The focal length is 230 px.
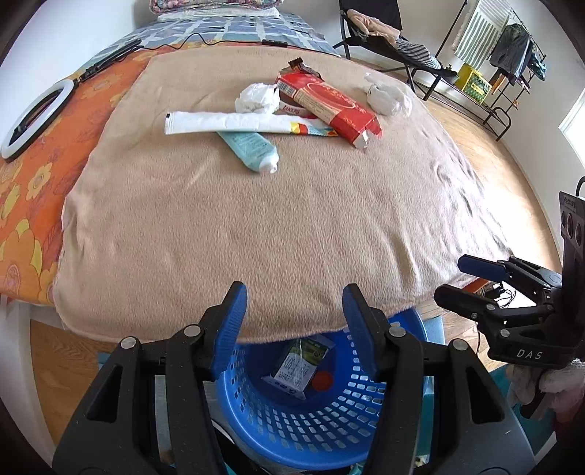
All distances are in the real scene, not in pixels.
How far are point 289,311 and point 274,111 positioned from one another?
21.6cm

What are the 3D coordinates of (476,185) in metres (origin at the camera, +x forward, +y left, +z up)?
(0.339, -0.374, 0.092)

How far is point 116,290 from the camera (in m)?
0.134

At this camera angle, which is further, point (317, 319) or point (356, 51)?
point (356, 51)

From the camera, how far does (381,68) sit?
1460 millimetres

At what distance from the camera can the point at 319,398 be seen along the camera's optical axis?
0.350 metres

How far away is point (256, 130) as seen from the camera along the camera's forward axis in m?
0.219

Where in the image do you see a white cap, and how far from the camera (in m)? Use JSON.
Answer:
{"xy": [268, 162], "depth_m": 0.202}

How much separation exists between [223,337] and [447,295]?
0.505 ft

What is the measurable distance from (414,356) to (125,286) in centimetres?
19.0

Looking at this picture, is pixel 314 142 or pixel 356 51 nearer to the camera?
pixel 314 142

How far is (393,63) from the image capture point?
55.79 inches

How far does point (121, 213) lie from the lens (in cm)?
15.9

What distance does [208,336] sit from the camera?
0.074 meters

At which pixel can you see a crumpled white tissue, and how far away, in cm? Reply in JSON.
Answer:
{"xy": [256, 98], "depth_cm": 20.3}

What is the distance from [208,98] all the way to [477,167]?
1568mm

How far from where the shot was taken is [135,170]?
0.181 m

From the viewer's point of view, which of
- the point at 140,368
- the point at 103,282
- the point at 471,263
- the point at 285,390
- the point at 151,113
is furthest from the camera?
the point at 285,390

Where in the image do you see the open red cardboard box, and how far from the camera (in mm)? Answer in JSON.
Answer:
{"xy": [329, 108], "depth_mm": 250}

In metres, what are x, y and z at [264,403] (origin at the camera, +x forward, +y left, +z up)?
(0.304, 0.050, -0.299)
